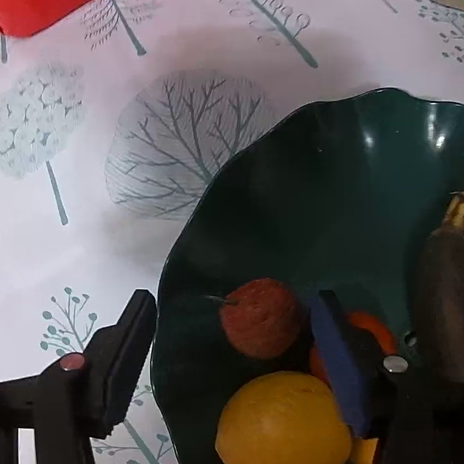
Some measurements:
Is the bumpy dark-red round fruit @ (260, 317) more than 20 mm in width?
Yes.
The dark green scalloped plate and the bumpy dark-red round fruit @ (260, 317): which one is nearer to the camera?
The bumpy dark-red round fruit.
